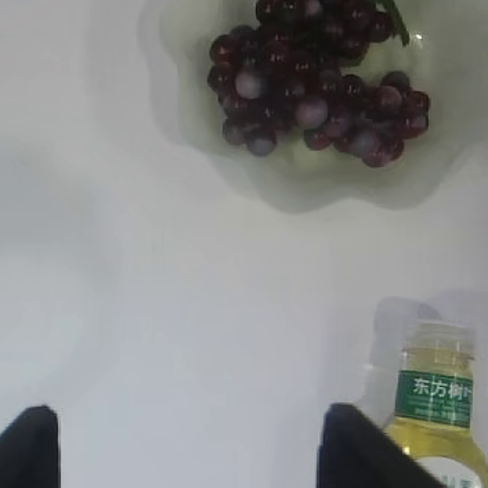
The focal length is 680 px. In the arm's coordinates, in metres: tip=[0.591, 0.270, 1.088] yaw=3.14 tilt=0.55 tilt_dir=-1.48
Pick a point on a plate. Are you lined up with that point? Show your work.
Plate: pixel (458, 89)
Where the gripper would land: (207, 411)
Offset right in the picture: about 0.168 m
Offset up in the picture: about 0.212 m
Picture right, in the arm's axes = (cos(yaw), sin(yaw)) = (cos(3.14), sin(3.14)) = (-1.000, 0.002)
Picture up, in the arm's axes = (-sin(yaw), cos(yaw)) = (-0.002, -1.000)
Move = offset right * picture right + offset up * picture up = 0.168 * (-1.000, 0.002) + 0.212 * (-0.002, -1.000) = (-0.168, -0.212) m
Target = tip + move = (0.591, 0.270) + (-0.168, -0.212) = (0.423, 0.058) m
Length of the move = sqrt((-0.168)^2 + (-0.212)^2) = 0.270 m
Lined up (within 0.02 m)? 0.270 >= 0.02, so no
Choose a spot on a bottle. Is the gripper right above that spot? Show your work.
Bottle: pixel (437, 407)
Where the gripper would land: (207, 411)
Offset right in the picture: about 0.128 m
Offset up in the picture: about 0.005 m
Picture right, in the arm's axes = (cos(yaw), sin(yaw)) = (cos(3.14), sin(3.14)) = (-1.000, 0.002)
Picture up, in the arm's axes = (-sin(yaw), cos(yaw)) = (-0.002, -1.000)
Move = offset right * picture right + offset up * picture up = 0.128 * (-1.000, 0.002) + 0.005 * (-0.002, -1.000) = (-0.128, -0.005) m
Target = tip + move = (0.591, 0.270) + (-0.128, -0.005) = (0.463, 0.265) m
Length of the move = sqrt((-0.128)^2 + (-0.005)^2) = 0.128 m
Lined up (within 0.02 m)? 0.128 >= 0.02, so no
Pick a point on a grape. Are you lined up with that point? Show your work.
Grape: pixel (320, 61)
Where the gripper would land: (207, 411)
Offset right in the picture: about 0.069 m
Offset up in the picture: about 0.206 m
Picture right, in the arm's axes = (cos(yaw), sin(yaw)) = (cos(3.14), sin(3.14)) = (-1.000, 0.002)
Picture up, in the arm's axes = (-sin(yaw), cos(yaw)) = (-0.002, -1.000)
Move = offset right * picture right + offset up * picture up = 0.069 * (-1.000, 0.002) + 0.206 * (-0.002, -1.000) = (-0.069, -0.206) m
Target = tip + move = (0.591, 0.270) + (-0.069, -0.206) = (0.522, 0.064) m
Length of the move = sqrt((-0.069)^2 + (-0.206)^2) = 0.217 m
Lined up (within 0.02 m)? 0.217 >= 0.02, so no
